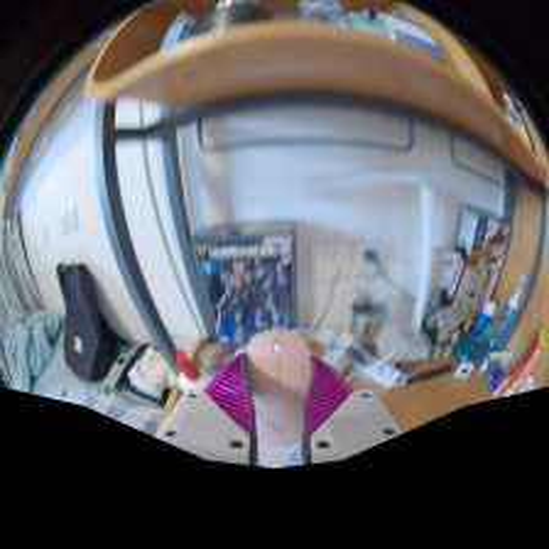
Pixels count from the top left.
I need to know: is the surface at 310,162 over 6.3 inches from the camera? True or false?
true
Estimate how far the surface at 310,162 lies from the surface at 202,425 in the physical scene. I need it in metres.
0.418 metres
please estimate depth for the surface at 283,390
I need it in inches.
Looks like 5.0 inches.
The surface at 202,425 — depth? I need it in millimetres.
Somewhere near 68 millimetres.
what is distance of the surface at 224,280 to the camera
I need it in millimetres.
About 415 millimetres from the camera.
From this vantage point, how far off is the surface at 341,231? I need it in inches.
Somewhere near 16.9 inches.
